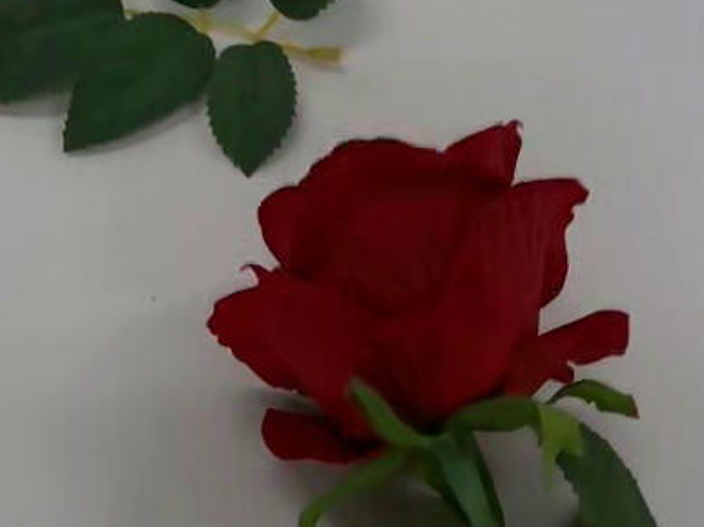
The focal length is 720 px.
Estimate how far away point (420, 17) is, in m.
0.254
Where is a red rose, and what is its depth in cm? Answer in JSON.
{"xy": [429, 283], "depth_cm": 13.6}
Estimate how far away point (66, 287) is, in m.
0.198
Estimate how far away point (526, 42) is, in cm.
25.5
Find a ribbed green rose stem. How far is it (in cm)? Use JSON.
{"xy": [464, 478], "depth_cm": 15.2}
